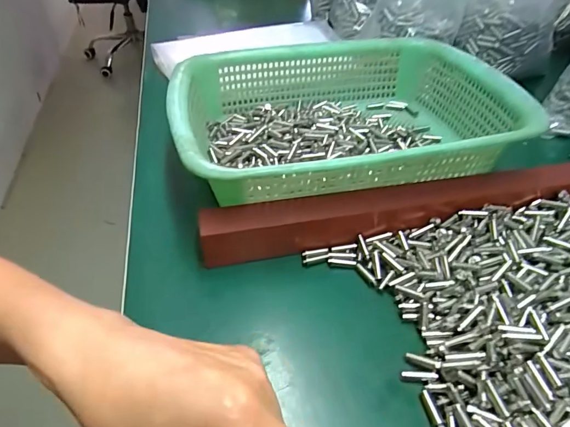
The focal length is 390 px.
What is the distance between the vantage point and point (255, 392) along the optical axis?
163mm

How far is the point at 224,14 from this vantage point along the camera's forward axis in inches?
41.98

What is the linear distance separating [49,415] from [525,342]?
45.5 centimetres

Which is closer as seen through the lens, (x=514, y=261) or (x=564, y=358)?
(x=564, y=358)

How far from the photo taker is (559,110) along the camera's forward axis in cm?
44.7

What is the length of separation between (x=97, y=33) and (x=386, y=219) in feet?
8.764

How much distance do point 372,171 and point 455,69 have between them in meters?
0.202

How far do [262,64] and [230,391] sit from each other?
35.4 centimetres

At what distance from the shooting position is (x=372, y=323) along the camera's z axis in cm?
26.7

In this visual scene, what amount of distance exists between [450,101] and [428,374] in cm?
30.4

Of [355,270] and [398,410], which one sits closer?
[398,410]

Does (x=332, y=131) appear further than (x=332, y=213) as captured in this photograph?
Yes

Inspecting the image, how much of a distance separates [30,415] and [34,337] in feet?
1.027

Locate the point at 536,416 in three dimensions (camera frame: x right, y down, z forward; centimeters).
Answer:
(13.1, 10.6, 20.4)

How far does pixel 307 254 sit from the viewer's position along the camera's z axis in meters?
0.301

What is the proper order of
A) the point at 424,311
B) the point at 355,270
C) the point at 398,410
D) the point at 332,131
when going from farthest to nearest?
the point at 332,131
the point at 355,270
the point at 424,311
the point at 398,410

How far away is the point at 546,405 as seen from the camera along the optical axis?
207mm

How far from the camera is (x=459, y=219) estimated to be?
311 mm

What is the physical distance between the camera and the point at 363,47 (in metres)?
0.440

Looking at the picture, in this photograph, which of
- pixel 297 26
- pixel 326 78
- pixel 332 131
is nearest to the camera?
pixel 332 131

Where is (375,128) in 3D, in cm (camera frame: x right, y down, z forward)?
(9.4, -8.8, 40.5)

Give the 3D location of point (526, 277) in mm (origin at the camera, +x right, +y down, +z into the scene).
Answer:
(171, 45, 275)

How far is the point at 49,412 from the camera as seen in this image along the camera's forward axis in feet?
1.359
